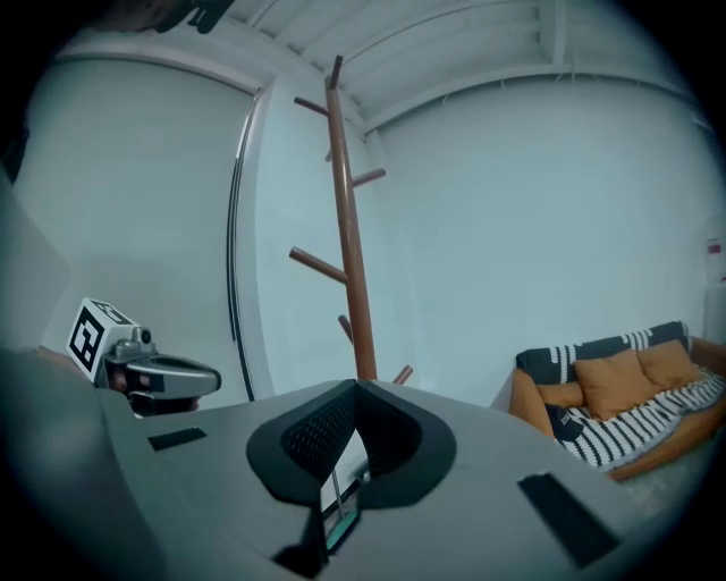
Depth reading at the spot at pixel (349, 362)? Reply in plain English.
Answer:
That's 812 mm.
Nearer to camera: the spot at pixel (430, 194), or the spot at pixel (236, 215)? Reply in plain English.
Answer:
The closer one is the spot at pixel (236, 215).
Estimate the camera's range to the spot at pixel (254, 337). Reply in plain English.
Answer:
The spot at pixel (254, 337) sits about 513 mm away.
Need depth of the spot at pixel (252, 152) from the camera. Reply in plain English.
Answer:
It's about 537 mm away.
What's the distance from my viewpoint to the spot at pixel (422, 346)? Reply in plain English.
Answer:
Maybe 1137 mm.
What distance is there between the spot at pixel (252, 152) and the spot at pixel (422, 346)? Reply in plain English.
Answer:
Somewhere around 1455 mm.
